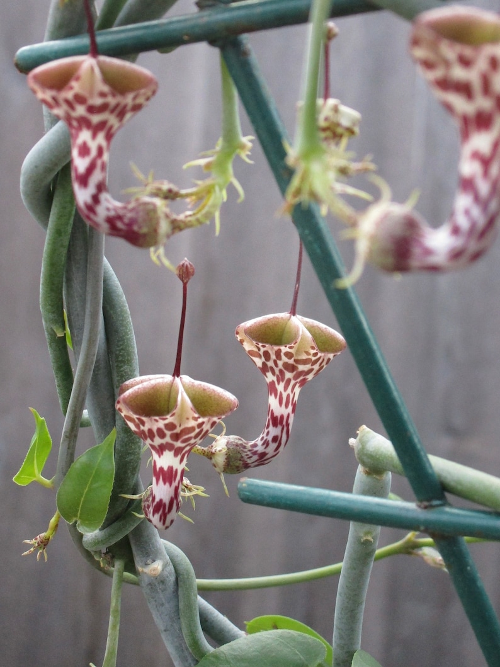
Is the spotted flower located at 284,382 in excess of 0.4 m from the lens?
no
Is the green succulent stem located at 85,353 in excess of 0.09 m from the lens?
yes
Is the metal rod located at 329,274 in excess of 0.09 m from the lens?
yes
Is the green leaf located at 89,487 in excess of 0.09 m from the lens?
yes
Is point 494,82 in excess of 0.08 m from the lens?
yes
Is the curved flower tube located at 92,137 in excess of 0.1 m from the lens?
yes
